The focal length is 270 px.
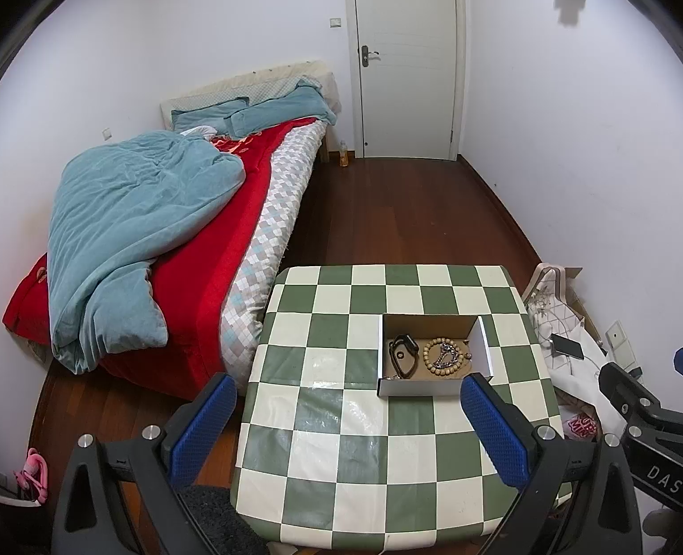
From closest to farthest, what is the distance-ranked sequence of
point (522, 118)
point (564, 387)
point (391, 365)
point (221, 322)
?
1. point (391, 365)
2. point (221, 322)
3. point (564, 387)
4. point (522, 118)

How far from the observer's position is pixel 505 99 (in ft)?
3.966

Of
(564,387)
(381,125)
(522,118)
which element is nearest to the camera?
(564,387)

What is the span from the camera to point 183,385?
1.964 ft

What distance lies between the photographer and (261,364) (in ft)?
1.565

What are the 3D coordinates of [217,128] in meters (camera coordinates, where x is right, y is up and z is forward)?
(-0.956, 1.162, 1.724)

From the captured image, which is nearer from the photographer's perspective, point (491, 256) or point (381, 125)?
point (491, 256)

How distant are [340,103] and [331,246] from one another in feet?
4.580

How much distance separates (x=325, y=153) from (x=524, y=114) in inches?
64.84

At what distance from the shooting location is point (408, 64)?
5.434 ft

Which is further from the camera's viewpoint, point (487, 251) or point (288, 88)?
point (288, 88)

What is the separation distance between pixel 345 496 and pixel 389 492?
0.215 feet

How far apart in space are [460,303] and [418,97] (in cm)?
208.1

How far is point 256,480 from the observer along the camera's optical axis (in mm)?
323

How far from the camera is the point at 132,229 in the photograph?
0.559 m

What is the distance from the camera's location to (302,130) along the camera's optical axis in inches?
58.15

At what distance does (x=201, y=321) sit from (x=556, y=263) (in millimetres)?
1412

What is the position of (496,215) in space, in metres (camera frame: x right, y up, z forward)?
(1.034, 0.430, 1.592)

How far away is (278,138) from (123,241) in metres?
1.094

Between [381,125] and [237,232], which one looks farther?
[381,125]

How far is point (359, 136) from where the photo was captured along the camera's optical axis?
7.092 feet

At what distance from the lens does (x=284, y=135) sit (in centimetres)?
142.0

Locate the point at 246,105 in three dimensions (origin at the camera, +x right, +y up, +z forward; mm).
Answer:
(-767, 1409, 1806)
